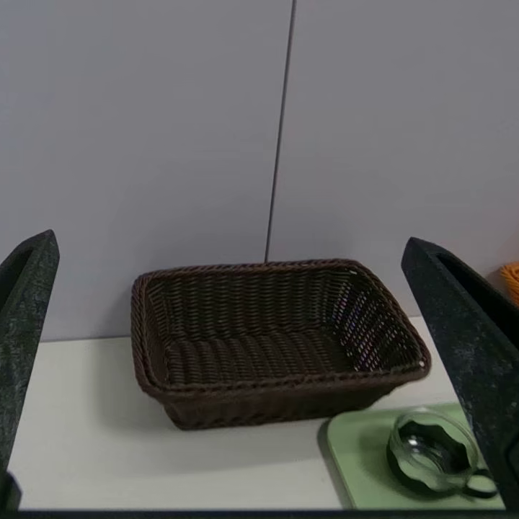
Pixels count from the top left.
The dark brown basket width, in cm? Leave out the unit.
18.6
